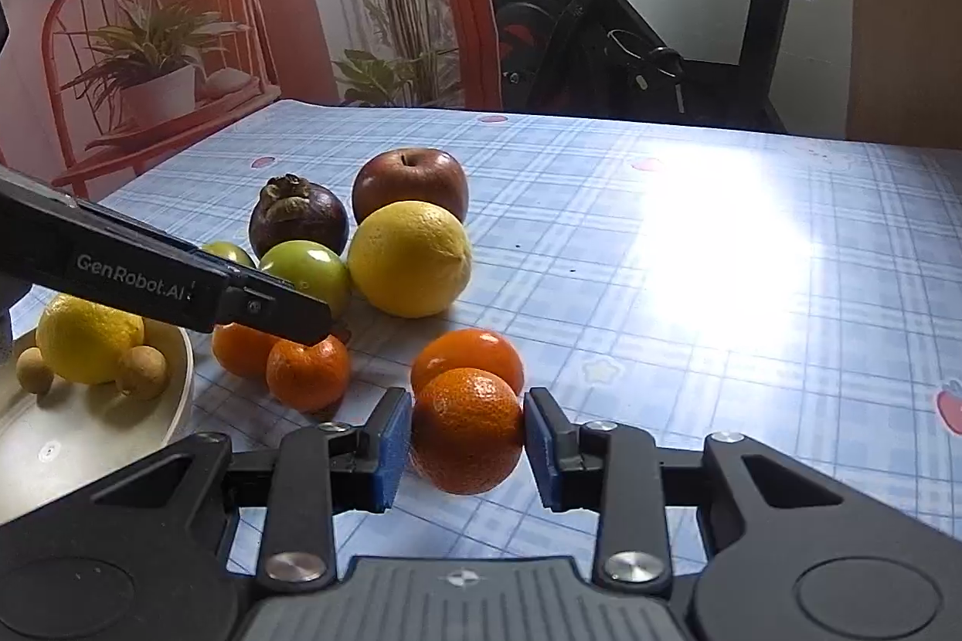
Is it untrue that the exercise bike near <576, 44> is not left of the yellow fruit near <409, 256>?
No.
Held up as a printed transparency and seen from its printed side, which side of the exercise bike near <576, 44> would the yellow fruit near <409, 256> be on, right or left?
Left.
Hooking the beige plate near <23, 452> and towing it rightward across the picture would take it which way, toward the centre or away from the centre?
Toward the centre.
